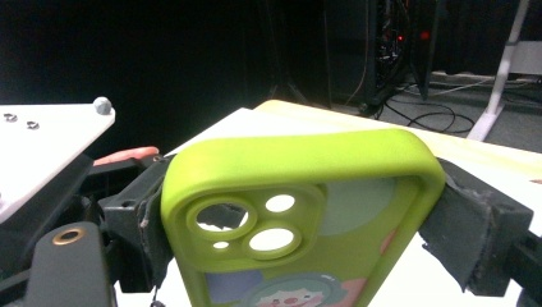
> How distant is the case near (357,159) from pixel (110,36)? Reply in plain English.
Straight-line distance, pixel (110,36) to the case near (357,159): 112.8 centimeters.
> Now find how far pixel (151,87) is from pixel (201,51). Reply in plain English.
Measured in 3D, the distance from pixel (201,51) to pixel (151,87) is 29.8 centimeters.
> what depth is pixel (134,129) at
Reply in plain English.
In this image, the depth of pixel (134,129) is roughly 109.4 centimeters.
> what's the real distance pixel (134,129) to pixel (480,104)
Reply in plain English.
The distance separating pixel (134,129) and pixel (480,104) is roughly 184.3 centimeters.
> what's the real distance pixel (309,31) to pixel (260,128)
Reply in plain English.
A string stretched from pixel (309,31) to pixel (260,128) would measure 110.3 centimeters.
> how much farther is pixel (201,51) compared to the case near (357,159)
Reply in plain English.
Behind the case near (357,159), at a greater camera distance, sits pixel (201,51), by 119.7 centimeters.
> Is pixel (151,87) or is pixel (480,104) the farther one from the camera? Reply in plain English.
Of pixel (151,87) and pixel (480,104), the one farther from the camera is pixel (480,104).
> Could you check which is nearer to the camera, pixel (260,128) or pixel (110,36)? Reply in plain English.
Pixel (260,128) and pixel (110,36) differ in depth, and the closer of them is pixel (260,128).
